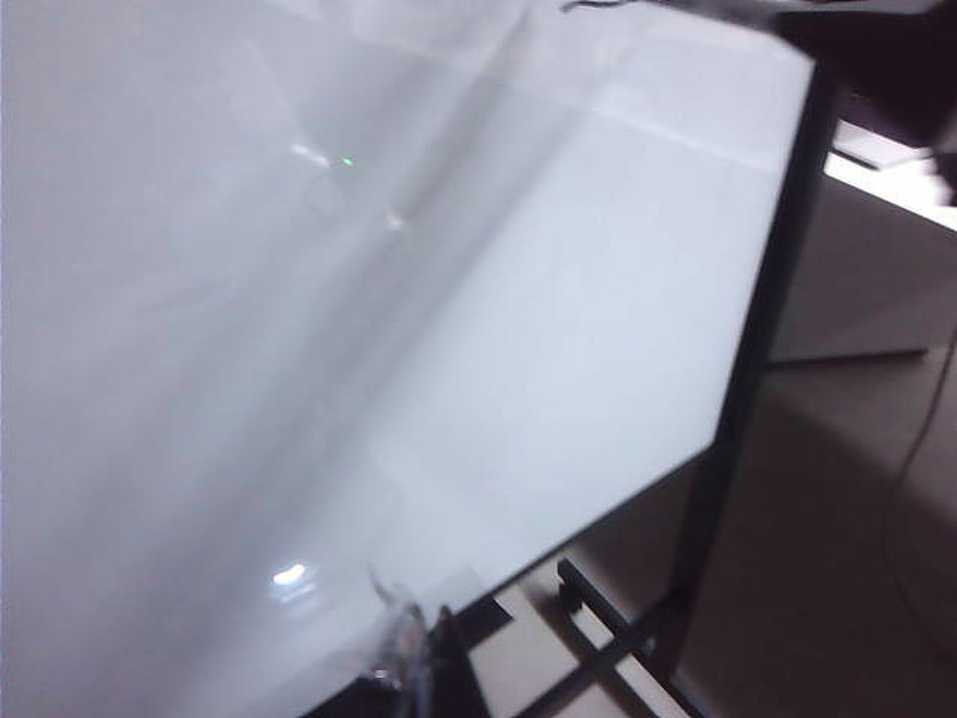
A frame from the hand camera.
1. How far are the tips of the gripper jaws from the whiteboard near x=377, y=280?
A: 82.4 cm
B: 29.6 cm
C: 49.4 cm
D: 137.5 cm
B
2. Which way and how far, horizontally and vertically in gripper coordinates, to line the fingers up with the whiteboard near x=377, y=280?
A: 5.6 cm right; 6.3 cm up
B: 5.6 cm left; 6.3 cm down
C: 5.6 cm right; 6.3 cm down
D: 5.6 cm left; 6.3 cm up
B
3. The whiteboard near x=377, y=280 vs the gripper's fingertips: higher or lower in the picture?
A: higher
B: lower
A
